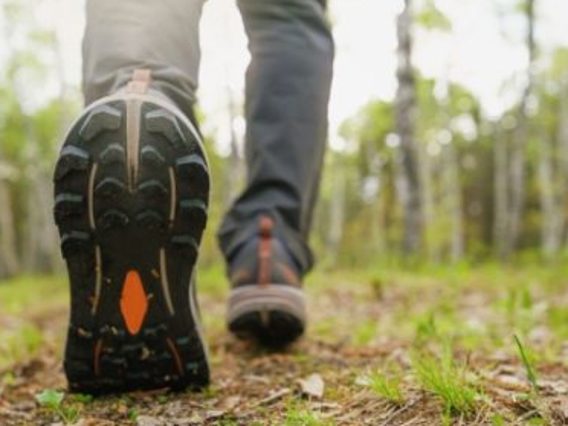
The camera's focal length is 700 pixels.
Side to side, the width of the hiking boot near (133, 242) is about 10cm.
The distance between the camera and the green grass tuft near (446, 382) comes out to 51cm.
